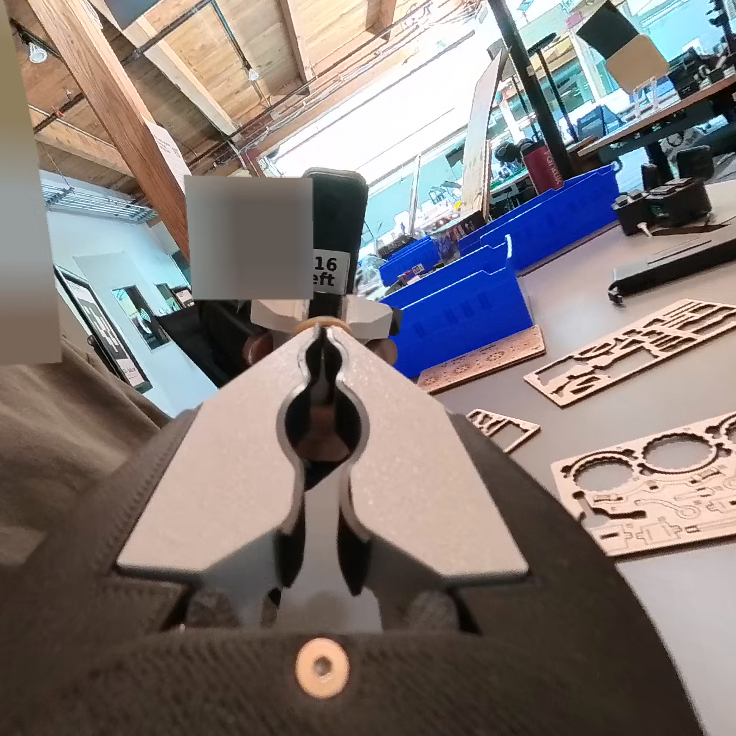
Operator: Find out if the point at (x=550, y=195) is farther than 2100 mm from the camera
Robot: no
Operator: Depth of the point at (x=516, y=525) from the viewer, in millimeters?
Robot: 74
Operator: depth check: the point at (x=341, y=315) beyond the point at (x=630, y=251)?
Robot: no
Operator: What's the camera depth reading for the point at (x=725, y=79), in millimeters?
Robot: 1924
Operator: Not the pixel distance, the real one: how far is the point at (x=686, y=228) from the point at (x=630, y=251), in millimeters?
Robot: 67
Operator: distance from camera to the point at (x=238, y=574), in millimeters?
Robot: 65
